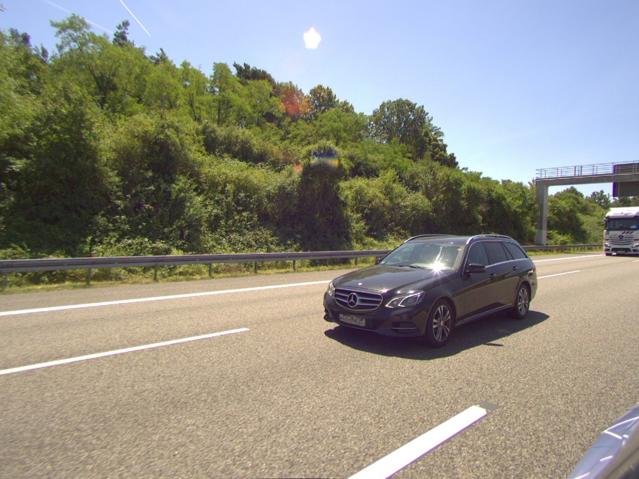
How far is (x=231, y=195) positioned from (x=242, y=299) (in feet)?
40.1

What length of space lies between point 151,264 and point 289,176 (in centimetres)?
1265

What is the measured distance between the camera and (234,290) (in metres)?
10.2

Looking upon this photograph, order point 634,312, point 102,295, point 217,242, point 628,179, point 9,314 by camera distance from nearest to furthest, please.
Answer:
point 9,314 → point 634,312 → point 102,295 → point 217,242 → point 628,179

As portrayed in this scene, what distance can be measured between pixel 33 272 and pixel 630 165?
47406mm

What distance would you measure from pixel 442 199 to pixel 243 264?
21668 mm

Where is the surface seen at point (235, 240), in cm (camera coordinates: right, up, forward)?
(-394, -3, 1838)

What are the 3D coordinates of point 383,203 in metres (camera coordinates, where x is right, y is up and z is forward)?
(4.60, 2.53, 29.07)

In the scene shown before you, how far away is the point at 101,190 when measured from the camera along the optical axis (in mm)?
15990

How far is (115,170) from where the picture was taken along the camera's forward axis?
54.1ft

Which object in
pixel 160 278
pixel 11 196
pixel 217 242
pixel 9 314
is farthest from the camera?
pixel 217 242

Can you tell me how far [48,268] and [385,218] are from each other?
21865 mm

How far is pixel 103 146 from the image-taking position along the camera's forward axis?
16714mm

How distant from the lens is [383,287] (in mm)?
5705

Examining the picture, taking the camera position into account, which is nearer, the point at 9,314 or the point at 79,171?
the point at 9,314

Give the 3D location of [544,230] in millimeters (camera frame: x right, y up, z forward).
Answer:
(23413, 945, 42687)

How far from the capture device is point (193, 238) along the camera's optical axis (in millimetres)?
17080

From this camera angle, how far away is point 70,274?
12584 millimetres

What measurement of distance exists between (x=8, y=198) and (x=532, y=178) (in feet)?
178

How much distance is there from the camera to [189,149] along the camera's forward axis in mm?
19917

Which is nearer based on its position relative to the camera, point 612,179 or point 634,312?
point 634,312

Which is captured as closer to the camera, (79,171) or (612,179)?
(79,171)

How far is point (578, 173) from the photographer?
40.4 metres
